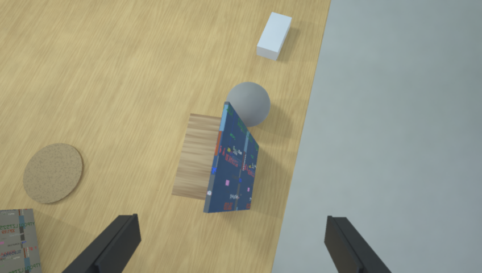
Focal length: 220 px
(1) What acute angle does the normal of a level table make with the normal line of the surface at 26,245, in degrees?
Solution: 90
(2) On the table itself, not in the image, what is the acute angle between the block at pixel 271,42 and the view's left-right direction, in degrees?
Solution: 68
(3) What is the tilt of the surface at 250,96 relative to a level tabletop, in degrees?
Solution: 9
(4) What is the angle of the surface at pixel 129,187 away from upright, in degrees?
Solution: 90
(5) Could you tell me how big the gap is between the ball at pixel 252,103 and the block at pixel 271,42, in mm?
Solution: 69
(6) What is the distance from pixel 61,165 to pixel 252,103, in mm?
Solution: 289
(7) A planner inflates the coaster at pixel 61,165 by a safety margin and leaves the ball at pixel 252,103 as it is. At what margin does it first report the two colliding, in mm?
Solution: 223
